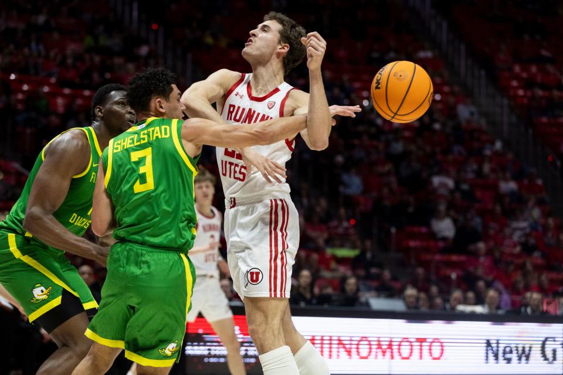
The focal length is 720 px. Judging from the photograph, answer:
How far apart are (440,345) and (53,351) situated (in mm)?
4327

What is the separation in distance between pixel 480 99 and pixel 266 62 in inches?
643

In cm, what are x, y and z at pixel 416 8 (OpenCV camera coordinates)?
(420, -559, 2234)

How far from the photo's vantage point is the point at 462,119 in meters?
18.1

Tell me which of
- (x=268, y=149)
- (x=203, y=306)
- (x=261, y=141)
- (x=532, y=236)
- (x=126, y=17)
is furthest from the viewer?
(x=126, y=17)

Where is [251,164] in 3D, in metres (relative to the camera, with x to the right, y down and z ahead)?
(-0.17, -0.13, 4.07)

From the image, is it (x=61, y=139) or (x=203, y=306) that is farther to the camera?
(x=203, y=306)

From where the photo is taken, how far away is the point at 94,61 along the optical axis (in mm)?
14609

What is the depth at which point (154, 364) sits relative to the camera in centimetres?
361

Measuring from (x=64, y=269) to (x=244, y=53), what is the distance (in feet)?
6.07

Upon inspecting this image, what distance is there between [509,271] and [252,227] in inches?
415

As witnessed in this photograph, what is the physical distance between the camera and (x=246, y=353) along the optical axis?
7.84 m

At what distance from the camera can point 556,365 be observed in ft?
27.2

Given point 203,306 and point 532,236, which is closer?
point 203,306

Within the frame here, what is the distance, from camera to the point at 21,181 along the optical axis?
11516mm

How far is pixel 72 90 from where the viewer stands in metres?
13.8

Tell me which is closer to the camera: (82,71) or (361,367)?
(361,367)

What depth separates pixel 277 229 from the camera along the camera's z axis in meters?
4.32

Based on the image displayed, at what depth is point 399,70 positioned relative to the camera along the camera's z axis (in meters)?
4.89

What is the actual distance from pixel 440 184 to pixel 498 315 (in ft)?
24.5

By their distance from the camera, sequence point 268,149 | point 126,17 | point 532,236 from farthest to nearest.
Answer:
point 126,17
point 532,236
point 268,149

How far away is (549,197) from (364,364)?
36.4ft

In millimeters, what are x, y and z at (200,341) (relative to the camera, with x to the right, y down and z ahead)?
(-872, 1672, 7746)
